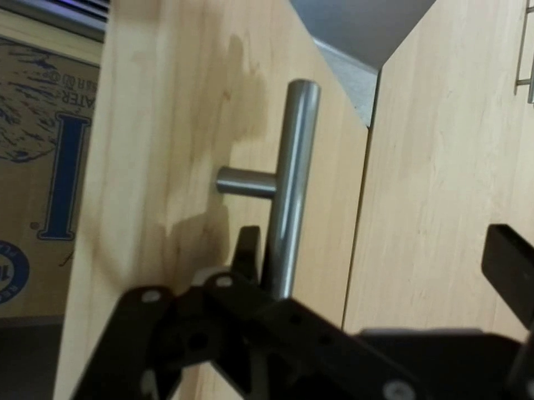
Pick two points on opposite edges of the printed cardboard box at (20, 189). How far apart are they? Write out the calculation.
Real span ≈ 17.7 cm
Opposite edges: (20, 44), (20, 318)
Span in the image = 318 − 44 = 274 px
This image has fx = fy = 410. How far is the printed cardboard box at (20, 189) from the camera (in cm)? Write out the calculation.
Distance from the camera = focal length × real span ÷ span in the image = 410 × 17.7 ÷ 274 = 26.5 cm
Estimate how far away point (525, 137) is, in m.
0.704
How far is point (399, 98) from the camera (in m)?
0.479
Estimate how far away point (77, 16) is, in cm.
28.4
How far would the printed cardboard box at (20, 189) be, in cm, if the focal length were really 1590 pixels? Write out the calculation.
Distance from the camera = focal length × real span ÷ span in the image = 1590 × 17.7 ÷ 274 = 102.7 cm
